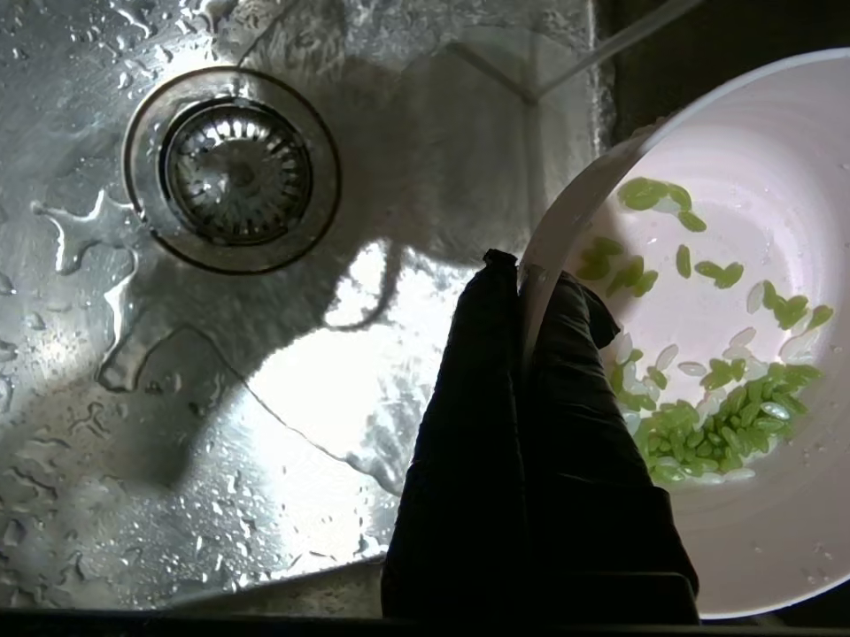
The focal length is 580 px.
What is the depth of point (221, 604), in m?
0.39
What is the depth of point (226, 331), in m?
0.35
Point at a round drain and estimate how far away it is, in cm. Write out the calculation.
Position in the image: (231, 162)
Opposite edges: (124, 170), (339, 170)
Apparent size = 339 - 124 = 215 px
Real size ~ 11.7 cm
Depth = focal length * real size / apparent size = 580 * 11.7 / 215 = 31.6 cm
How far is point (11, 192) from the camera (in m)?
0.30
